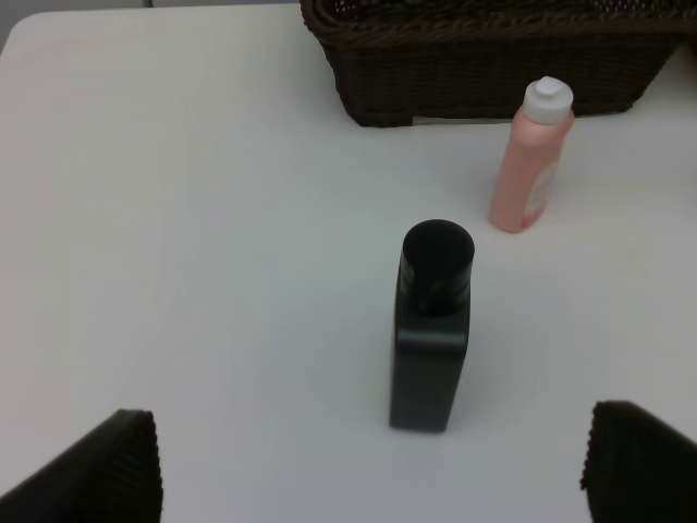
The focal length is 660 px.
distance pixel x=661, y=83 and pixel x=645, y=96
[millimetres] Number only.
26

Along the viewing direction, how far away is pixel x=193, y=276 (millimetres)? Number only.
445

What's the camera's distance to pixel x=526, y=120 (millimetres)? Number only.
390

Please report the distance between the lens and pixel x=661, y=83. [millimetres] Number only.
575

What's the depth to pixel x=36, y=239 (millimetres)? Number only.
462

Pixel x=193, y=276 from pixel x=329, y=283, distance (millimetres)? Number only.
92

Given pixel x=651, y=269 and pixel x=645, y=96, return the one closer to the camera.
pixel x=651, y=269

